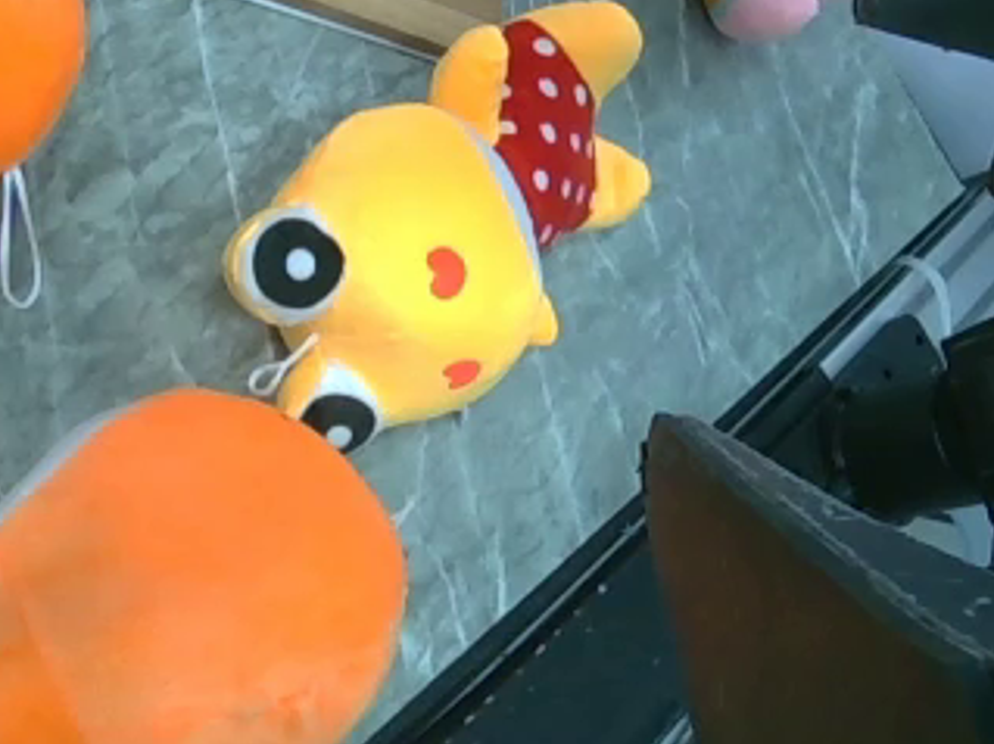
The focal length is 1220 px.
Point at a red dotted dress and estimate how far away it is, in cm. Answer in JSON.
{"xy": [549, 104], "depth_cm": 46.1}
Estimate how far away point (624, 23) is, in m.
0.475
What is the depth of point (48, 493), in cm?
30.7
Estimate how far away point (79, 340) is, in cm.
40.2
